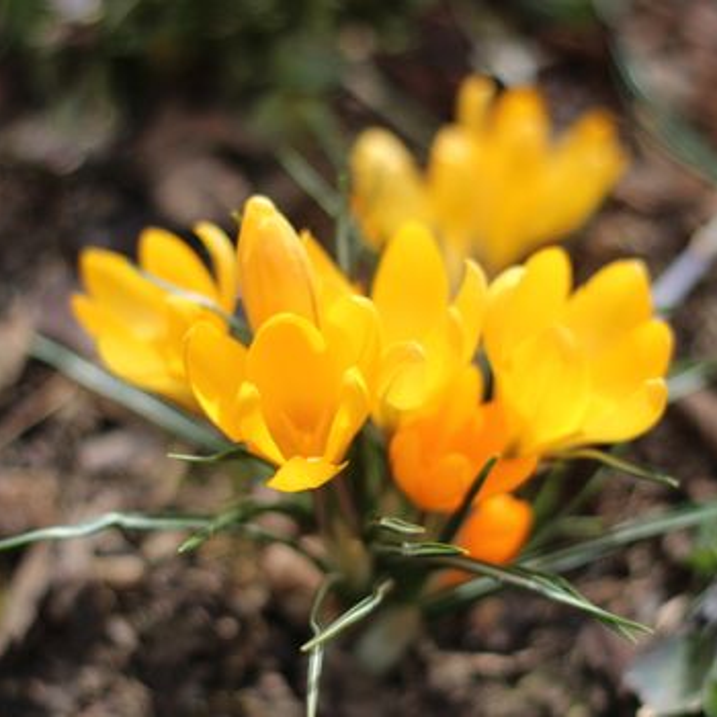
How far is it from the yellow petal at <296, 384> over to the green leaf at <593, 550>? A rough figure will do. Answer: Just about 0.07 m.
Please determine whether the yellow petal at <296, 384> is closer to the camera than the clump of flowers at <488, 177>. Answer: Yes
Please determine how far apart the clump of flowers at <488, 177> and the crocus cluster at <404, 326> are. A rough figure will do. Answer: ~0.10 m
